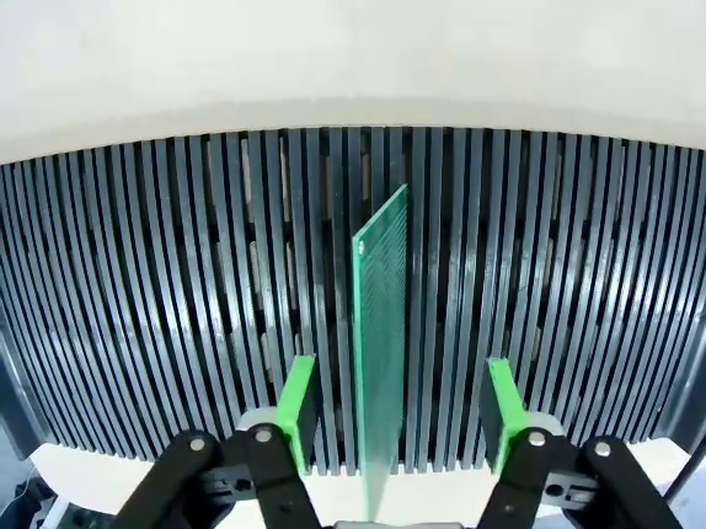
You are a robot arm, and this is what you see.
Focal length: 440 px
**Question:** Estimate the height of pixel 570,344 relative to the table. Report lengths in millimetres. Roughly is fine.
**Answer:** Its height is 21 millimetres.

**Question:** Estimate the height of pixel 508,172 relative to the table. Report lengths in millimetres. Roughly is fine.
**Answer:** Its height is 20 millimetres.

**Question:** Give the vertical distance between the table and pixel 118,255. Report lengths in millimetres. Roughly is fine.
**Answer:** Its height is 20 millimetres.

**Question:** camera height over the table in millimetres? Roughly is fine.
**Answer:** The camera is at 190 millimetres.

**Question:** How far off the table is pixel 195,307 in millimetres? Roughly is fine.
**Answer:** It's 17 millimetres up.

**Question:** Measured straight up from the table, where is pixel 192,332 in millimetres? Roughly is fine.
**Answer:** Its height is 20 millimetres.

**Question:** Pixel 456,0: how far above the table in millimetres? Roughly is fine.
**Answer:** It's 0 millimetres up.

